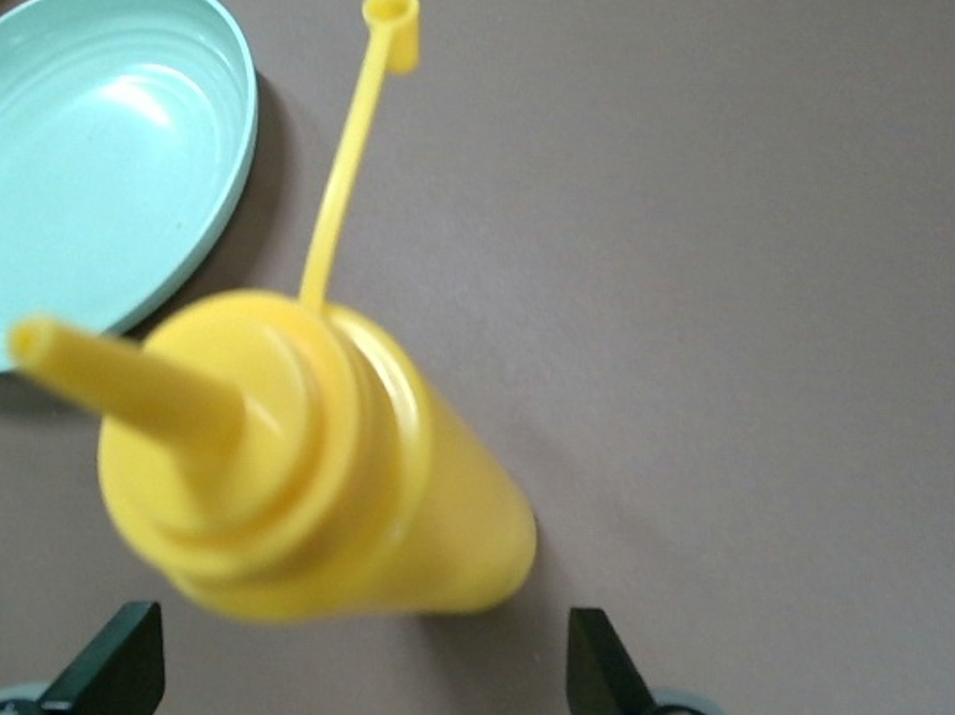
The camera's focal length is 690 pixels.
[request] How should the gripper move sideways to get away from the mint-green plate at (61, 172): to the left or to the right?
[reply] Right.
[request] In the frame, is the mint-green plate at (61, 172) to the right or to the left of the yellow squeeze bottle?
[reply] Left.
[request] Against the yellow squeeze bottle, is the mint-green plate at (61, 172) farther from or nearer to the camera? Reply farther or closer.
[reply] Farther.
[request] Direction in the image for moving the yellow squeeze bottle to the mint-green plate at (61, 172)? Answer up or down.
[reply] Up.
